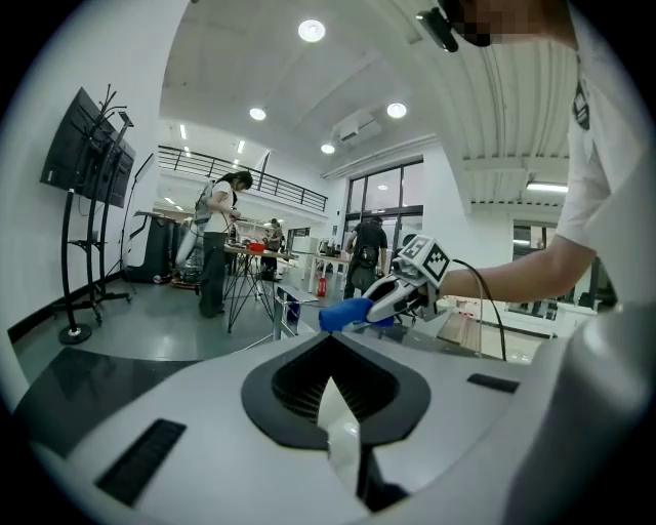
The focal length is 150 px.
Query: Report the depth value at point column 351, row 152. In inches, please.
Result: 221 in
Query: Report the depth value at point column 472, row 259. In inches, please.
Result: 117 in
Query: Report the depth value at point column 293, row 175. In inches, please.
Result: 237 in
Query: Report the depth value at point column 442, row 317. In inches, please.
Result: 99 in
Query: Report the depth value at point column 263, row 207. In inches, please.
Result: 216 in
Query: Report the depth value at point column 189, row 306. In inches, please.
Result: 53 in
